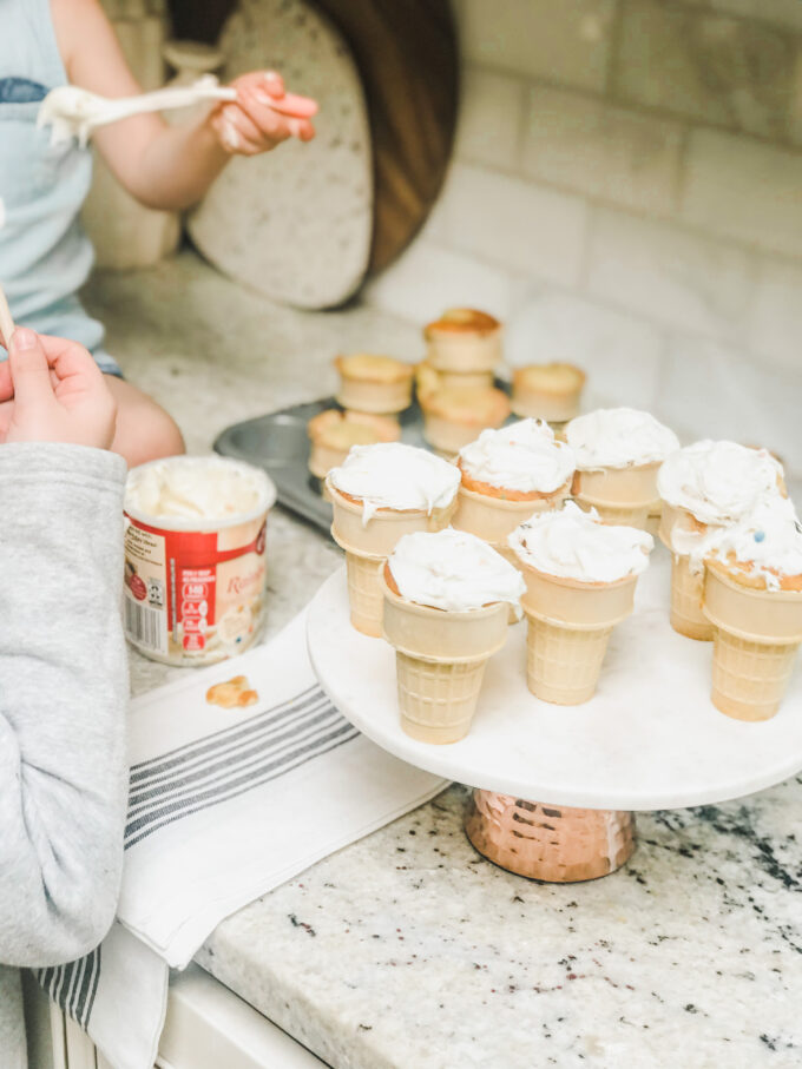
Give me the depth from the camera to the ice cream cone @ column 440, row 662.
Roughly 78.6cm.
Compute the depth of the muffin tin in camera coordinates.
Roughly 127.2cm.
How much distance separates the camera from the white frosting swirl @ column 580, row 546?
Roughly 81.9cm.
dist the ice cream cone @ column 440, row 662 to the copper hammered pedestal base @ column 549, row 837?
Roughly 11.6cm.
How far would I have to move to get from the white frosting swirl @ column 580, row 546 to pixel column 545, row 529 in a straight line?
Roughly 2.4cm.
